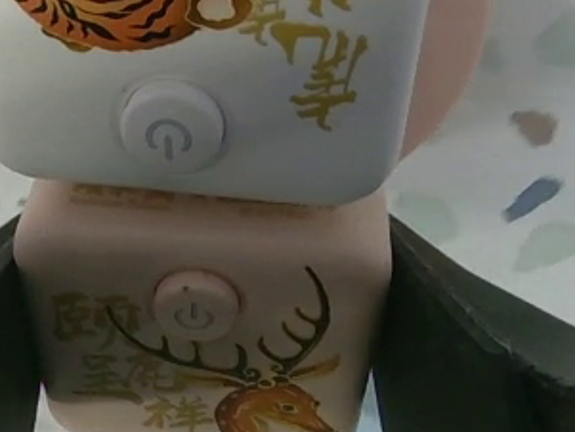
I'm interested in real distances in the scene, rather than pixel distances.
Query: What's the length of the vector from point (281, 100) to point (54, 163)?
Result: Just about 31 mm.
Query: Can you tell how far point (518, 350) is from the camera?
Result: 84 mm or so.
Query: How far apart are point (75, 341) and point (518, 350) in real space, point to point?
Result: That's roughly 65 mm.
Query: which is deeper point (363, 79) or point (142, 316)
Result: Point (142, 316) lies farther out.
Query: camera to point (281, 100) distance pls
Result: Around 87 mm.
Query: I want to know how far point (54, 163) is from the camera.
Result: 95 mm from the camera.
